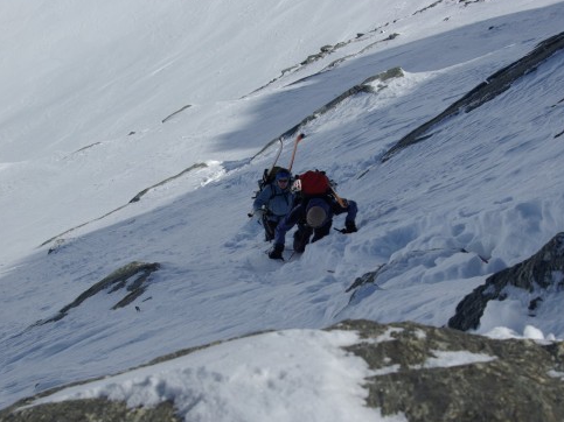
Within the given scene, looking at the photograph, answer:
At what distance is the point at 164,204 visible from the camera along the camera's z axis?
2248cm

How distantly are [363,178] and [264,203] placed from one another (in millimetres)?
4318

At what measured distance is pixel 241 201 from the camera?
1969cm

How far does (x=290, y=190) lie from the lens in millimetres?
12466

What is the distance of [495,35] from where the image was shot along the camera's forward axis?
29.6m

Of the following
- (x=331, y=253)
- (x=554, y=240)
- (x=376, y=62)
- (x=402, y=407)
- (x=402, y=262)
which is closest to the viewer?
(x=402, y=407)

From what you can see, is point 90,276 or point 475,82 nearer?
point 90,276

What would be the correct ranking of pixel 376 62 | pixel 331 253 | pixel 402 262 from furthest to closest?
pixel 376 62
pixel 331 253
pixel 402 262

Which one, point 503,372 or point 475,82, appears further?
point 475,82

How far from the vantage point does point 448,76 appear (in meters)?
24.4

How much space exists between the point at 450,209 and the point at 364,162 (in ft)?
24.6

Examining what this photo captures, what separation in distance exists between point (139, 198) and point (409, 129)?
8.89m

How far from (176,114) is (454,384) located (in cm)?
3476

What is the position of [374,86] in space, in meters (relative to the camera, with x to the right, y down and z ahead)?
(2.83, -3.81, 24.75)

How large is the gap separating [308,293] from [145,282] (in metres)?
3.91

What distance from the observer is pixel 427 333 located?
417cm

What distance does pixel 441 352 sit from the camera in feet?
13.0

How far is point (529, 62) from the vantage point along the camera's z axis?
1767 centimetres

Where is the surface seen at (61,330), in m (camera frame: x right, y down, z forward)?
(-3.39, 1.84, 12.53)

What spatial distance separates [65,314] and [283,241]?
4.03 metres

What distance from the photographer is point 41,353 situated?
11846 mm

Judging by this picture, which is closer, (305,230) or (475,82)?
(305,230)

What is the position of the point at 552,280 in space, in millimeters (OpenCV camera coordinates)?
(1979, 508, 5853)
